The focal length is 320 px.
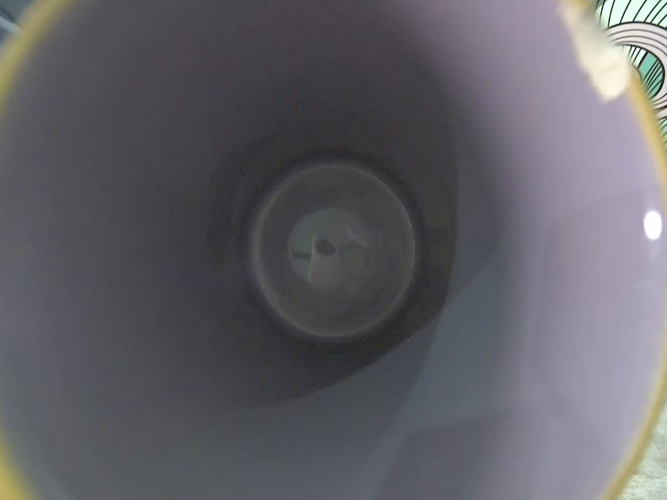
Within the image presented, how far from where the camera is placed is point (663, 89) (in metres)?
0.47

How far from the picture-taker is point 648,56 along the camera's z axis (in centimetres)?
44.9

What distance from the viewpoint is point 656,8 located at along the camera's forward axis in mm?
400

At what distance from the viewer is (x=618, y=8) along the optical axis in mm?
436

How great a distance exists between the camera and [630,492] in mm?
349

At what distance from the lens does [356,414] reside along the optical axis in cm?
8.8
